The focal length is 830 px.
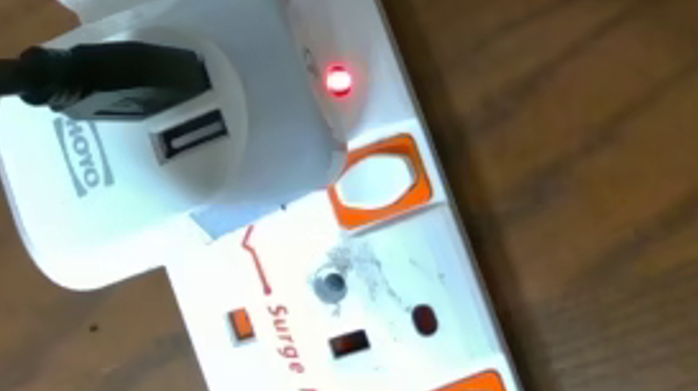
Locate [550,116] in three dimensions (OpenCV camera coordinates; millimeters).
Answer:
(47, -19, 196)

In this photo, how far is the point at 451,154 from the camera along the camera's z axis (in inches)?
7.92

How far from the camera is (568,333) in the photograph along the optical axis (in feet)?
0.65

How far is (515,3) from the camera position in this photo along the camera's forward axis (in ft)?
0.64

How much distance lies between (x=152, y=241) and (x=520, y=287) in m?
0.09

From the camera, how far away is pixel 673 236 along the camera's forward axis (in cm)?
19.4

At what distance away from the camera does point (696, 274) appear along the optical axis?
0.634 ft

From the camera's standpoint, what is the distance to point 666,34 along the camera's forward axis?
191 mm

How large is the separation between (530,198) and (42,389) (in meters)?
0.14

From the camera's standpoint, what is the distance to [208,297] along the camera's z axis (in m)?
0.19

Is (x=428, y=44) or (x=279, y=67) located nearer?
(x=279, y=67)

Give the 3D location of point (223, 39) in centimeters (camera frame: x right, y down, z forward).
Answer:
(-2.3, -2.8, 14.9)

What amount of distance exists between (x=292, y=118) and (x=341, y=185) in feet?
0.11

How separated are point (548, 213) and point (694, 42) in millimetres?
50

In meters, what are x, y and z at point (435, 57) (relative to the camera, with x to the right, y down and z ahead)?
(0.021, -0.033, 0.200)

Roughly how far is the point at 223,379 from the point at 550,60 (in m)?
0.11

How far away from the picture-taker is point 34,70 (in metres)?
0.11

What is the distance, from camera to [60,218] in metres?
0.16

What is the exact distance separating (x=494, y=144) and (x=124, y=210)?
0.09m

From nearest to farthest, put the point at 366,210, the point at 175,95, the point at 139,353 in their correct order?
the point at 175,95 < the point at 366,210 < the point at 139,353

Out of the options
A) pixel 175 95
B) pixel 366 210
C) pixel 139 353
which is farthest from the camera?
pixel 139 353

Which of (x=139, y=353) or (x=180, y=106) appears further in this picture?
(x=139, y=353)

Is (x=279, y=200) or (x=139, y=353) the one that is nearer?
(x=279, y=200)
